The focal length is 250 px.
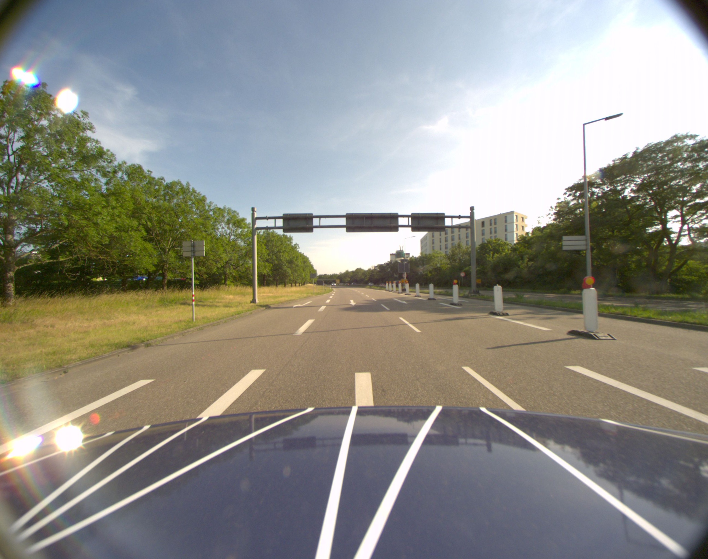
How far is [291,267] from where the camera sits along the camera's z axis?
4715cm

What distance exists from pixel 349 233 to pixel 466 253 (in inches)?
1449

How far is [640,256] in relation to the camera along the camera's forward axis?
2175 cm

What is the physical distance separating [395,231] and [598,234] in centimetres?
1802

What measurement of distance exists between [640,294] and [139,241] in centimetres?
3771

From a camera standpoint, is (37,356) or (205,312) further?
(205,312)

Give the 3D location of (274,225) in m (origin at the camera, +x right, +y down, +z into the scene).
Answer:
(-6.28, -4.44, 19.38)

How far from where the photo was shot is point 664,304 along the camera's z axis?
1531 centimetres

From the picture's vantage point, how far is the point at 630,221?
2002 cm

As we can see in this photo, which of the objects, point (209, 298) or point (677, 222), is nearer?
point (209, 298)

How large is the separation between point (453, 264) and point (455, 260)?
1.38 m

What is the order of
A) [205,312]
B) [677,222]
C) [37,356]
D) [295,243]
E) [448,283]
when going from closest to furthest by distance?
[37,356]
[205,312]
[677,222]
[448,283]
[295,243]

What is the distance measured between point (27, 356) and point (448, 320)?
12498mm

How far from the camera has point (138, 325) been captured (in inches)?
393

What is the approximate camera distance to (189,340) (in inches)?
312

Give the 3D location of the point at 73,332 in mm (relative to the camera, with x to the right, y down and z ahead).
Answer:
(-9814, 1739, 8638)

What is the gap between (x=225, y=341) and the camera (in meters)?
7.50

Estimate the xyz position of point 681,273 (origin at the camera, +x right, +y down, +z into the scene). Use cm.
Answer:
(3108, -87, 2369)

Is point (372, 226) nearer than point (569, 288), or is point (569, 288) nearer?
point (372, 226)

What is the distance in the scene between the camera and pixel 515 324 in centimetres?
846

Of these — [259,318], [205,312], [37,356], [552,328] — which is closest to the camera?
[37,356]

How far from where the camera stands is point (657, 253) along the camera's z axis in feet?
77.2

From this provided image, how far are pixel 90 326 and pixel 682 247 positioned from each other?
128 ft
